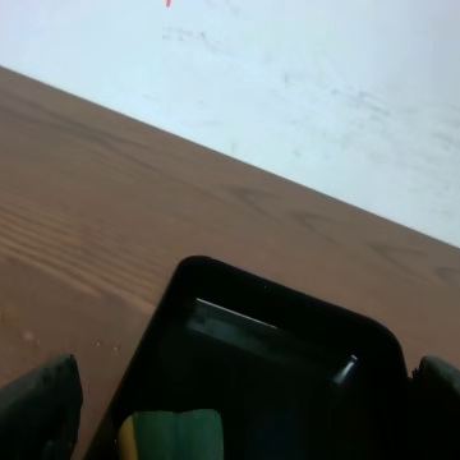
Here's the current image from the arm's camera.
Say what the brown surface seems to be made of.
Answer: Wood, or a wood-look material
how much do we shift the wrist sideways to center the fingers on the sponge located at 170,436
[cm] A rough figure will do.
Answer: 4 cm left
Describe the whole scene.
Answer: A shiny black tray sits on a brown wood-grain surface, with a green and yellow object at its near end. Dark gripper fingers show at the lower left and right edges. Beyond the brown surface is a whitish area with faint grey smudges and a small red mark at the top.
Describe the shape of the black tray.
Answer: Rectangular with rounded corners
